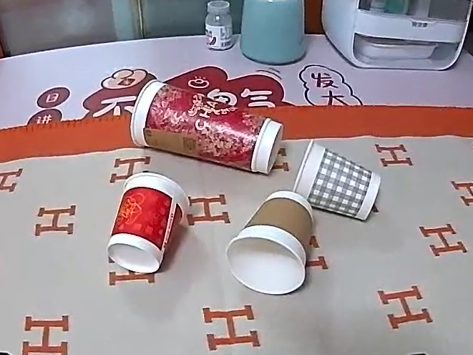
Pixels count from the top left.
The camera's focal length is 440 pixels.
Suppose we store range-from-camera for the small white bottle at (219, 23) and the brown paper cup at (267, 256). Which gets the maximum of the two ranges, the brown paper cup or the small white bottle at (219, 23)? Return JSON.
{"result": "the small white bottle"}
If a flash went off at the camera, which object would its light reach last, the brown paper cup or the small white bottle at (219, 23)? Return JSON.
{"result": "the small white bottle"}
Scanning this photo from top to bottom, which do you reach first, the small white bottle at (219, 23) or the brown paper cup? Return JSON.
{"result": "the small white bottle"}
